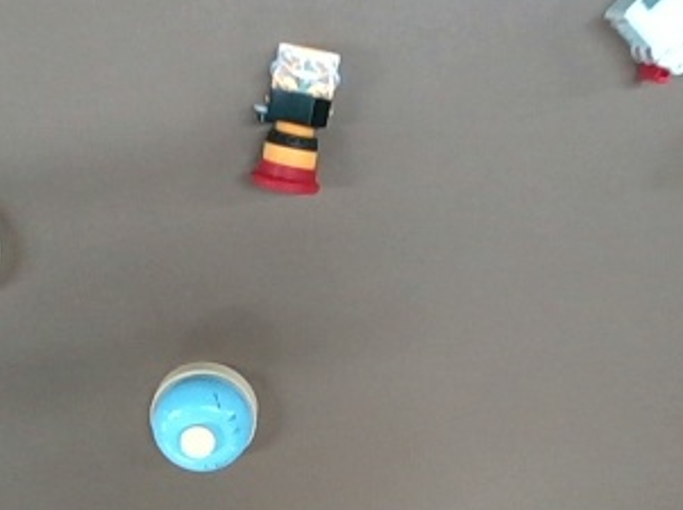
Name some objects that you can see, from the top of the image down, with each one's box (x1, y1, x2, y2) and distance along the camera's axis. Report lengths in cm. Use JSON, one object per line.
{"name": "orange black toy figure", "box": [252, 43, 340, 195], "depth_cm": 45.6}
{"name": "light blue round bottle", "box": [150, 363, 259, 471], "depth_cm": 49.9}

